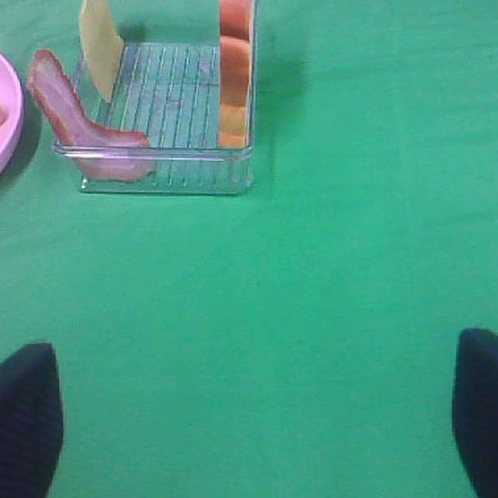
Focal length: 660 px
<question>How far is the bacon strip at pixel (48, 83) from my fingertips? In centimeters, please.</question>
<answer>35.4</answer>
